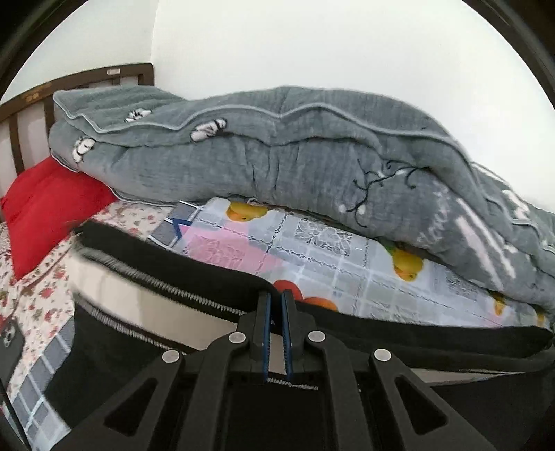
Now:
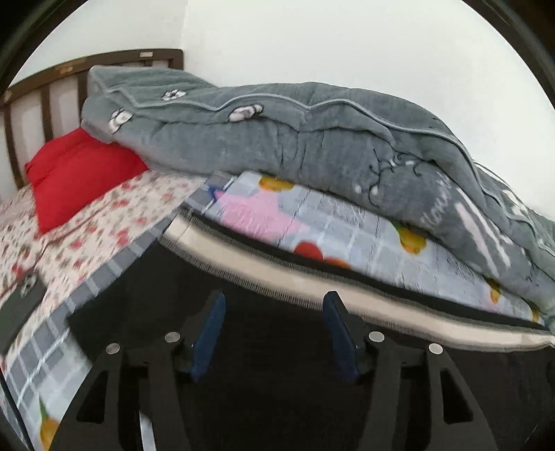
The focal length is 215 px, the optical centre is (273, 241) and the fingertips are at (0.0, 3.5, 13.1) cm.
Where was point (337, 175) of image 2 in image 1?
[317, 194]
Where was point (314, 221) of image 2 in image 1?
[291, 252]
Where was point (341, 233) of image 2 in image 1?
[323, 266]
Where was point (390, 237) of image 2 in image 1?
[381, 263]
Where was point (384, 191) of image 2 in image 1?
[372, 209]
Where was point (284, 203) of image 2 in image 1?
[257, 234]
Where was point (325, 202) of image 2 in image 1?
[304, 227]
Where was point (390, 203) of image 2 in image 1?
[380, 222]
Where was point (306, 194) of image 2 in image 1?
[282, 219]
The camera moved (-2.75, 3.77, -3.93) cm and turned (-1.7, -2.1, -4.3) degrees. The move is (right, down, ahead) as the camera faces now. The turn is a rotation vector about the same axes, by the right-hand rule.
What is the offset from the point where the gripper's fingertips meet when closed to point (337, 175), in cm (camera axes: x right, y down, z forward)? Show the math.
Match in image 1: (317, 194)
Lens distortion: too large to triangulate
Estimated depth ≈ 33.2 cm
Right of the camera ≈ 10.6 cm
Down from the camera ≈ -10.9 cm
Offset = (right, down, depth) − fingertips = (10.6, -10.9, 33.2) − (0.0, 3.5, 13.1) = (10.6, -14.4, 20.1) cm
Between the fingers? no
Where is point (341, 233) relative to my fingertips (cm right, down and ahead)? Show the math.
Match in image 1: (323, 266)
Lens distortion: small
Without the rotation = (323, 266) rotated by (1.7, 2.1, 4.3) degrees = (329, 264)
Disparity in y = 264 − 233 = 31 px
Pixels from centre = 264 − 241 = 23 px
Depth = (focal length × move down − pixels from centre × move ahead) / disparity = (215 × 3.77 − 23 × (-3.93)) / 31 = (810.55 − (-90.39)) / 31 = 900.94 / 31 = 29.1 cm
Right of the camera ≈ 9.5 cm
Down from the camera ≈ -1.1 cm
Offset = (right, down, depth) − fingertips = (9.5, -1.1, 29.1) − (0.0, 3.5, 13.1) = (9.5, -4.6, 16.0) cm
Between the fingers? no
